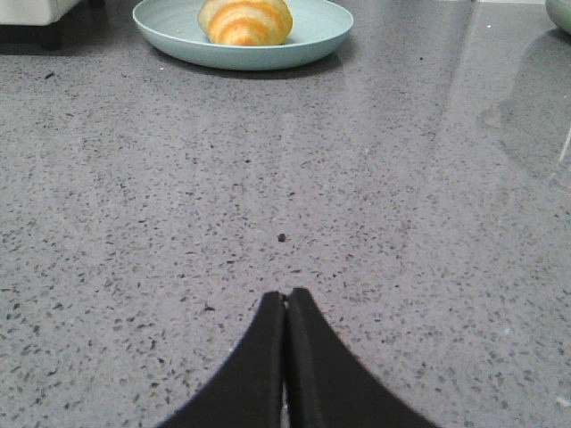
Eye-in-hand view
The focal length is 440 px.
What's the depth of point x=210, y=197 in this frame, in centimetres? Leave out the unit. 22.1
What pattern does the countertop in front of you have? It is speckled with small dark and light flecks.
Depth to point x=195, y=301, please. Use centimetres. Leave out the unit. 16.7
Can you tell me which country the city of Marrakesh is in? Morocco
Looking from the camera, how much further away is the bread at x=245, y=20 than point x=119, y=224, in centimetres? Leave out the unit. 15.9
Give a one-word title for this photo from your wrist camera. Countertop
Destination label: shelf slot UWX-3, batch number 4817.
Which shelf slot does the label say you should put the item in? The label says it should go in shelf slot UWX-3.
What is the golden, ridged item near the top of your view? A croissant or bread roll
